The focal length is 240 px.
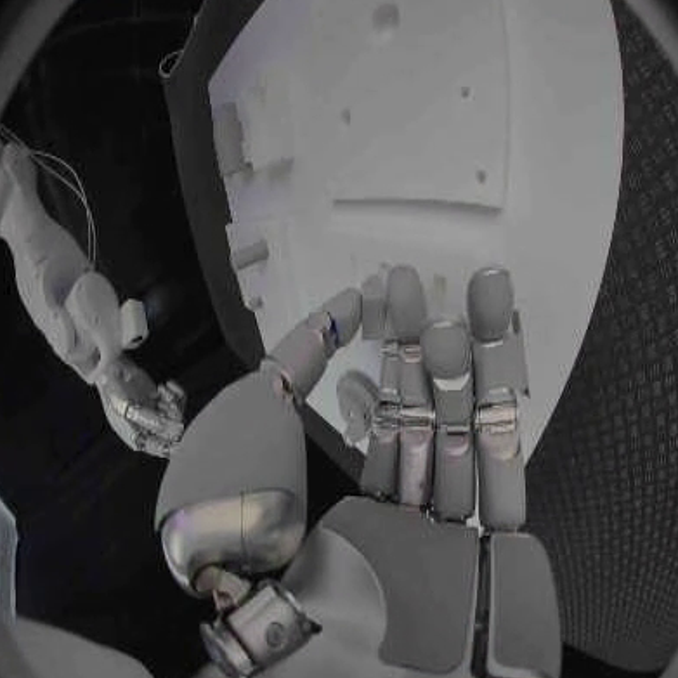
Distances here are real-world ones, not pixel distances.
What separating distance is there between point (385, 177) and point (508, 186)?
65mm

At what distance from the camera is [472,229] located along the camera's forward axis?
104 millimetres

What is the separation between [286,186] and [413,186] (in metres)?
0.12

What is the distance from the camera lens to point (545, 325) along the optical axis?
0.09 meters

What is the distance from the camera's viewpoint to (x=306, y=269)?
213 mm

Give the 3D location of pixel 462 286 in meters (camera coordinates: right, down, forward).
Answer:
(0.062, -0.022, 0.109)

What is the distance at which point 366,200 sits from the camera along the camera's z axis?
0.469ft

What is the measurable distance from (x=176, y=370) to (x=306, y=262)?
1.62 meters

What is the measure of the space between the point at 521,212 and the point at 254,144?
195 mm

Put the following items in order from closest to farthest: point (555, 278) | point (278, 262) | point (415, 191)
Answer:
point (555, 278) < point (415, 191) < point (278, 262)

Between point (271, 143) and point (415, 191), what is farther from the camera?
point (271, 143)

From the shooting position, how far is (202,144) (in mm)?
301

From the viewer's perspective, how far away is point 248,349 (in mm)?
504

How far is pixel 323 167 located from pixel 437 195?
0.09 metres

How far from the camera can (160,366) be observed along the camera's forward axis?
4.268 ft

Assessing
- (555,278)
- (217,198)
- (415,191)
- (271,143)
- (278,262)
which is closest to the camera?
(555,278)

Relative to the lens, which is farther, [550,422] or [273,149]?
[273,149]

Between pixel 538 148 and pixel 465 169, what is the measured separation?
0.04 metres

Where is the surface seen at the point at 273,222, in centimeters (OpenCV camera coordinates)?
(-6.1, -8.6, 20.6)

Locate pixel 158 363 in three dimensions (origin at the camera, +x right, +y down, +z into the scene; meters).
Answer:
(-1.182, 0.105, 1.292)

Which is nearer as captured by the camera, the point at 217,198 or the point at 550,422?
the point at 550,422

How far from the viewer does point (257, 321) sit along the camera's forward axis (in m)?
0.38

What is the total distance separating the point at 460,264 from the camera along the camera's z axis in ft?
0.35
